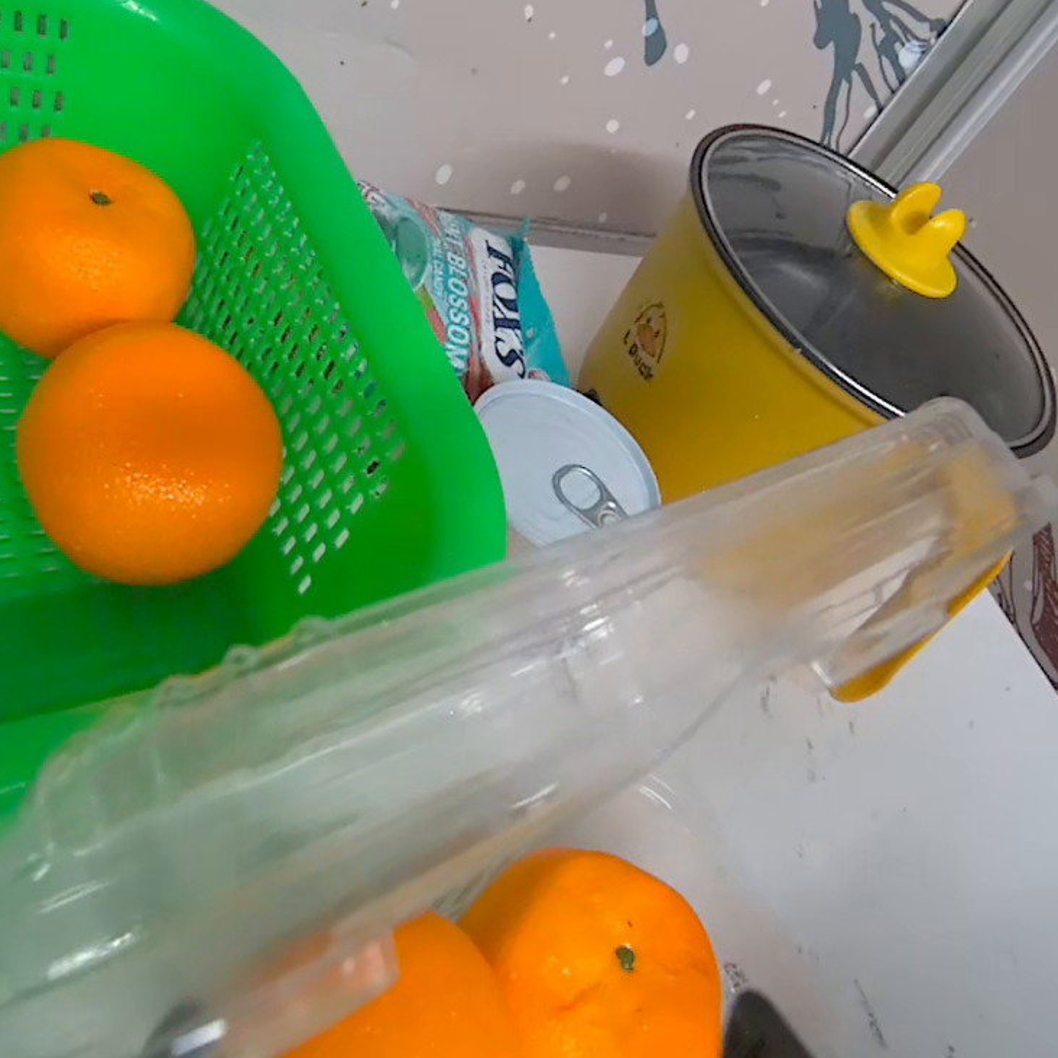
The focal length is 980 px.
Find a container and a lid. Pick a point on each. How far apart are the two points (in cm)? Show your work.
Container: pixel (772, 344), depth ≈ 33.8 cm
Lid: pixel (896, 344), depth ≈ 34.8 cm
Gap across the image ≈ 4.7 cm
Depth gap = 34.8 - 33.8 = 1.0 cm
Straight-line distance = √(gap across the image² + depth gap²) = √(4.7² + 1.0²) = 4.8 cm
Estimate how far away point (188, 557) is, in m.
0.283
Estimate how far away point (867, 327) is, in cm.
34.6
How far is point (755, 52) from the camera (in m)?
0.548
